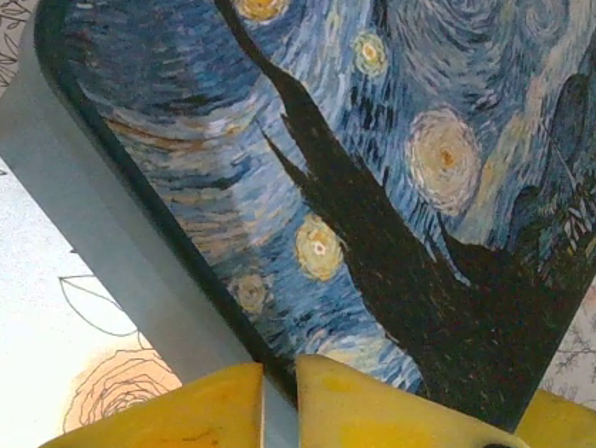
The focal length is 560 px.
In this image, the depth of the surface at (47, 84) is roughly 0.080 m.
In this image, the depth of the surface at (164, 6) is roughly 0.086 m.
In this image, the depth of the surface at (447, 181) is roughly 0.122 m.
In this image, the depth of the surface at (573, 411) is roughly 0.166 m.
